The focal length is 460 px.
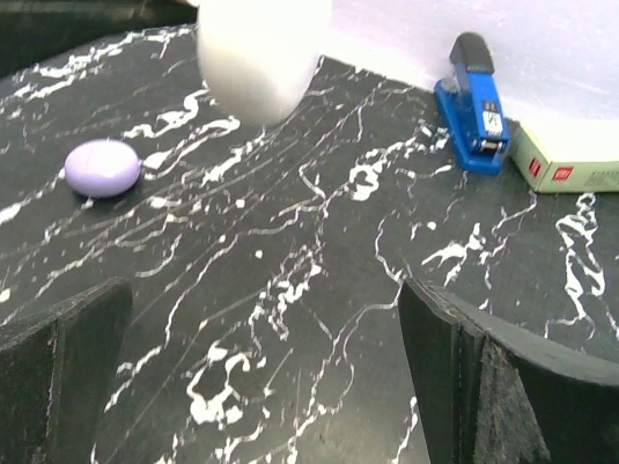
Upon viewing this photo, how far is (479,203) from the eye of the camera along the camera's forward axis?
35.1 centimetres

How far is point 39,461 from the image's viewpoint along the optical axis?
88mm

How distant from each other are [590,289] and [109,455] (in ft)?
0.976

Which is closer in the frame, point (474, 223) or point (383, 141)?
point (474, 223)

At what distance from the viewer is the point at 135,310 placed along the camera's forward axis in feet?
0.815

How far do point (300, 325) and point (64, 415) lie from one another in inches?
6.50

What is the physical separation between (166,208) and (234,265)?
6.9 cm

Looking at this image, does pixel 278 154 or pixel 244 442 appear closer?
pixel 244 442

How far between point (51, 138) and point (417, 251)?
0.290 meters

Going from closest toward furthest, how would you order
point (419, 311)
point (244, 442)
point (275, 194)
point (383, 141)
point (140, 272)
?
point (419, 311)
point (244, 442)
point (140, 272)
point (275, 194)
point (383, 141)

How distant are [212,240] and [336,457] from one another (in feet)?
0.490

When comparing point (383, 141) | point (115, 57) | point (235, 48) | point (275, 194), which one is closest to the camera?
point (235, 48)

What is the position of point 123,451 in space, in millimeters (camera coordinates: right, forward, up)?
(-83, 197, -98)

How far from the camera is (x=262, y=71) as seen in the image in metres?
0.102

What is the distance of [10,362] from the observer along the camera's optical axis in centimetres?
7.9

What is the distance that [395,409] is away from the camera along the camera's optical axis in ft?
0.747

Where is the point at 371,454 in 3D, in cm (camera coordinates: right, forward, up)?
(2.9, 21.1, -10.3)

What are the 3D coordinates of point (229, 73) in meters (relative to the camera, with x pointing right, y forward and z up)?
(-0.018, 0.102, 0.036)

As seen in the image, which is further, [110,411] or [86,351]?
[110,411]

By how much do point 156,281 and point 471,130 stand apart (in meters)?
0.275

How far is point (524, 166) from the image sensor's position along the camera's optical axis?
37.7 cm

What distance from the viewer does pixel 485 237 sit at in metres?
0.325

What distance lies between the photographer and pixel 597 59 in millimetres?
422
